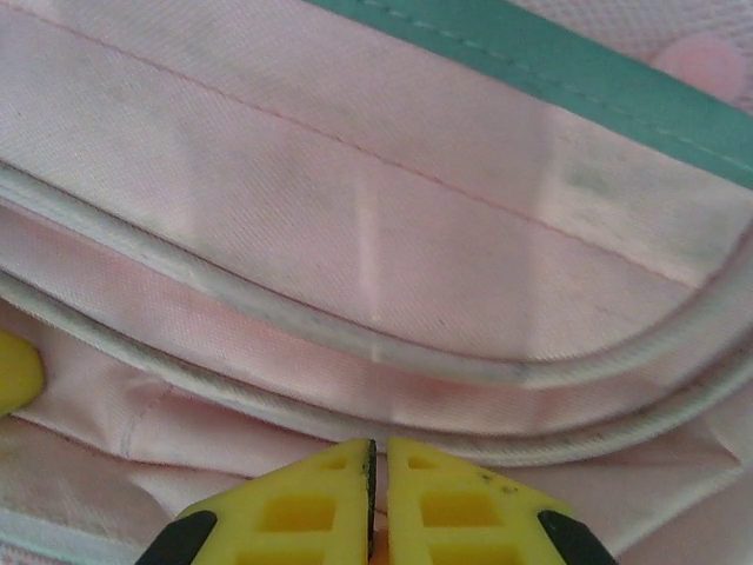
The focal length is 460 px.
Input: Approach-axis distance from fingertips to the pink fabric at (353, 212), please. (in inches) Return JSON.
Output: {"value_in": 0.4}
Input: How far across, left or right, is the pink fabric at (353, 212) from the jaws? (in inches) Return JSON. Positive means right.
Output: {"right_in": -0.2}
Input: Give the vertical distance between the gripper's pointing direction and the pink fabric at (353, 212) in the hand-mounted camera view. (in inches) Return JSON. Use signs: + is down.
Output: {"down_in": -1.9}
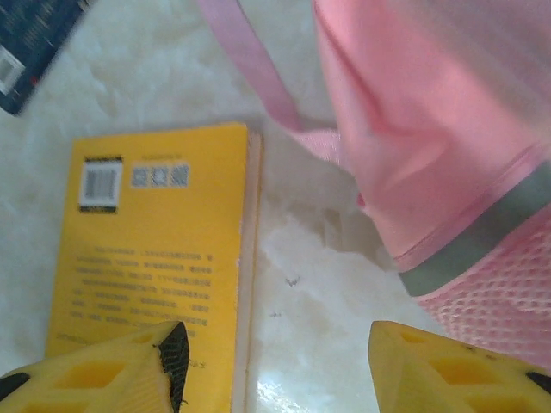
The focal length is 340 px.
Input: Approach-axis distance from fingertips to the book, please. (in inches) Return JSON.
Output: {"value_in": 4.0}
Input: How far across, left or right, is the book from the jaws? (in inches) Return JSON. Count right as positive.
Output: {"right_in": -2.9}
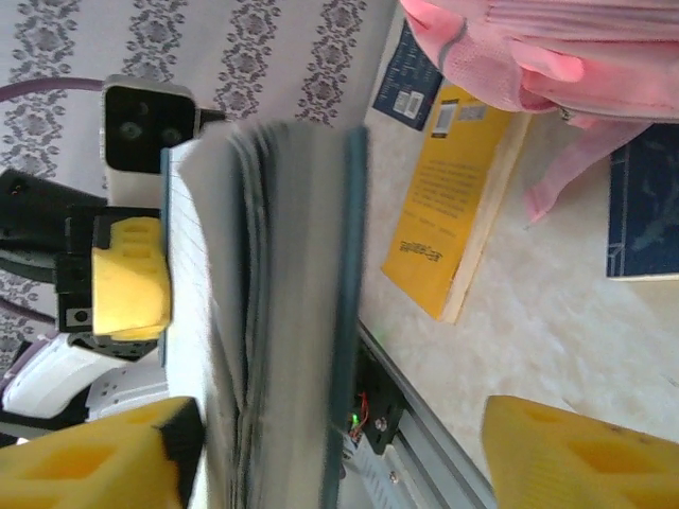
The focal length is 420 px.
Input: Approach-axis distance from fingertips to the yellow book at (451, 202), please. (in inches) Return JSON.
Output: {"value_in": 11.4}
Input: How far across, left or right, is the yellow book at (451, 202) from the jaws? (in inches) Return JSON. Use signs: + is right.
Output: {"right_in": 4.0}
